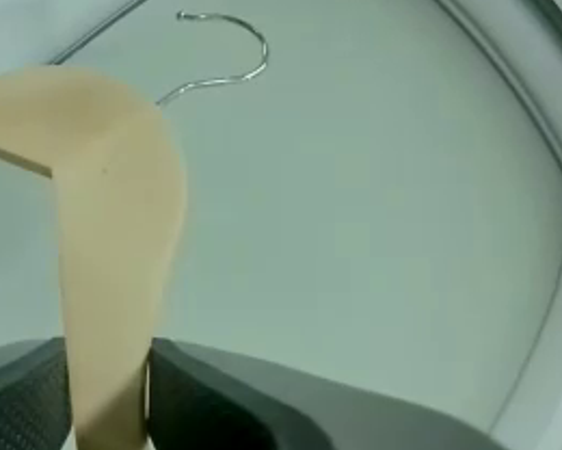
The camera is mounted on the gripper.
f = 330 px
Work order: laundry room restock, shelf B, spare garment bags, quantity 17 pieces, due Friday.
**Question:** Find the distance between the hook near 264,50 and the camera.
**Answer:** Somewhere near 74.9 cm.

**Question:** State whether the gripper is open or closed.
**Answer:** Closed around an object

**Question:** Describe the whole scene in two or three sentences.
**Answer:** A light wooden clothes hanger with a curved silver metal hook is held between dark gripper jaws at the lower left. Behind it is a plain, pale grey-green surface, with lighter areas and thin dark lines near the edges of the view.

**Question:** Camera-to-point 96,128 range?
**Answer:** I'd estimate 9.9 cm.

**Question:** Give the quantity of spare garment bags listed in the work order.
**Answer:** 17 pieces

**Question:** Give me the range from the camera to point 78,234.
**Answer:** I'd say 9.1 cm.

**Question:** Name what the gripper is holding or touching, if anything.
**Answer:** A wooden clothes hanger

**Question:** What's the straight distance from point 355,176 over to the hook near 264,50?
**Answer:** That's roughly 36.2 cm.

